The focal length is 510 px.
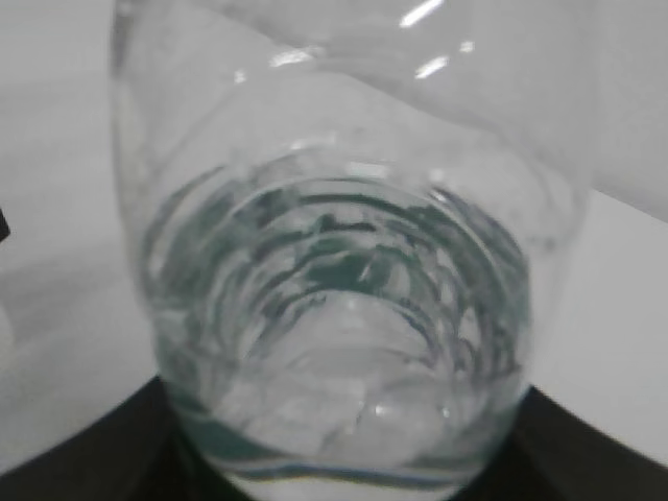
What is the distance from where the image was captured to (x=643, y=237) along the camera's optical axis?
40.4 cm

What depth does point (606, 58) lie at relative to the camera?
422 mm

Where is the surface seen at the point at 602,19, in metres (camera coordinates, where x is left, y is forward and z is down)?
(-0.213, 0.413, -0.170)

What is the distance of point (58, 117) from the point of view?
44.0cm

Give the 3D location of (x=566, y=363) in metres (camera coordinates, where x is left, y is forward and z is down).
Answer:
(-0.127, 0.284, 0.073)

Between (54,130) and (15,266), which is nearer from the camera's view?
(15,266)

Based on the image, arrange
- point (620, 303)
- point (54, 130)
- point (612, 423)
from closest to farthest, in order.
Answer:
point (612, 423), point (620, 303), point (54, 130)

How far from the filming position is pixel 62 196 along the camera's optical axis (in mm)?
351

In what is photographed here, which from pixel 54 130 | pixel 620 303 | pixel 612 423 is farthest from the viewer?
pixel 54 130

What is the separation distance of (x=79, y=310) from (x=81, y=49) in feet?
1.35

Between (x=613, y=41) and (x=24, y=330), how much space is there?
0.46m

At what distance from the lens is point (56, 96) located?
470 millimetres

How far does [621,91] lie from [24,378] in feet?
1.50

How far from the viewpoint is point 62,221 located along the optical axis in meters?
0.33

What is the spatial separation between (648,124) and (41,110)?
0.51 metres

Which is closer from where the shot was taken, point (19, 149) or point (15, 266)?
point (15, 266)

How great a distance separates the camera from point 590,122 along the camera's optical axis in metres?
0.43

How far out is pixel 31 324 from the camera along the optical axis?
26.0cm

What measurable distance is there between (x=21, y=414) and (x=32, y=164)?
0.22 metres

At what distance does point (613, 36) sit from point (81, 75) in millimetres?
485

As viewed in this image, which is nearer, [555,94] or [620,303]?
[620,303]

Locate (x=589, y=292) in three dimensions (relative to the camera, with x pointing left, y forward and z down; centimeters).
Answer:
(-16.5, 33.7, 4.0)

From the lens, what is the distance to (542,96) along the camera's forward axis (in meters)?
0.42
